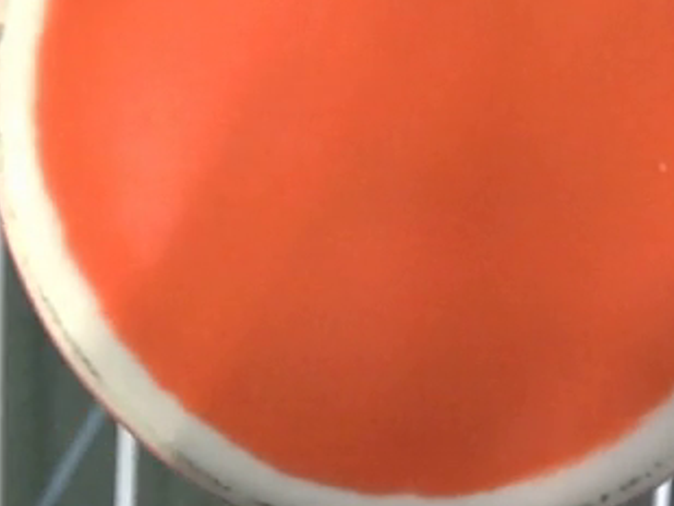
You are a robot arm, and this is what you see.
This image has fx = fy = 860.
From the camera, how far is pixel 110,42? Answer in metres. Around 0.071m.
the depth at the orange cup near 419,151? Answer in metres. Around 0.065m.
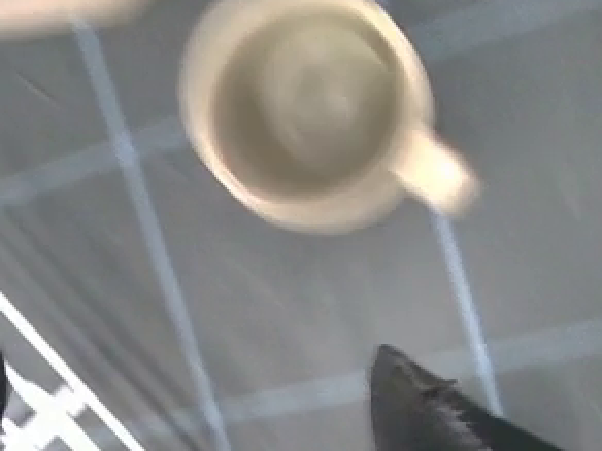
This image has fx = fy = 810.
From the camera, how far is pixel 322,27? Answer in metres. Around 0.265m.
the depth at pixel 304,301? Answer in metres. Around 0.299m.
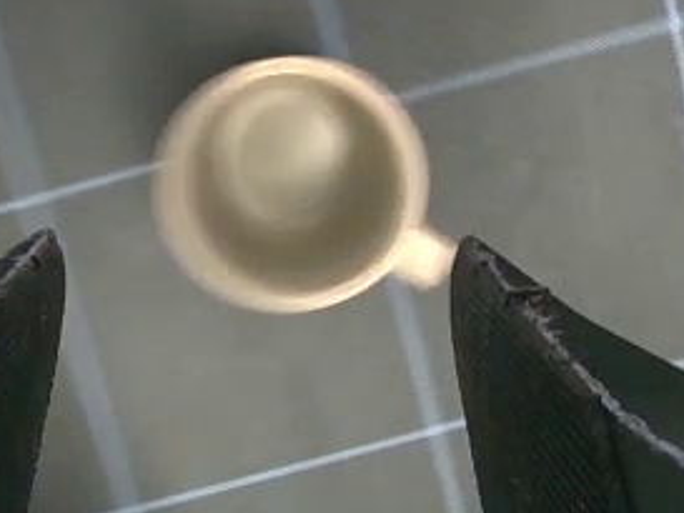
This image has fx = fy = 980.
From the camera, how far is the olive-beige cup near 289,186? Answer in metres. Around 0.303m.
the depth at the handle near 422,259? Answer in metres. Around 0.269m.
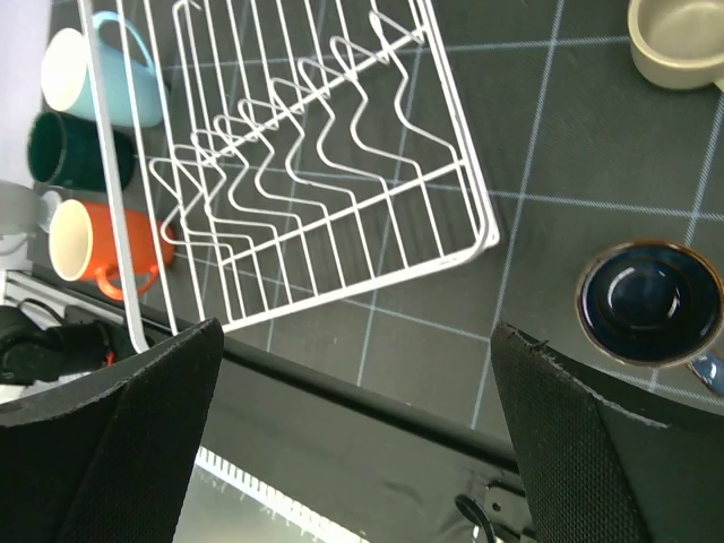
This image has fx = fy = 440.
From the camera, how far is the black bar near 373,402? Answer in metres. Around 0.389m.
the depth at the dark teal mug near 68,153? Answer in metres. Around 0.499m.
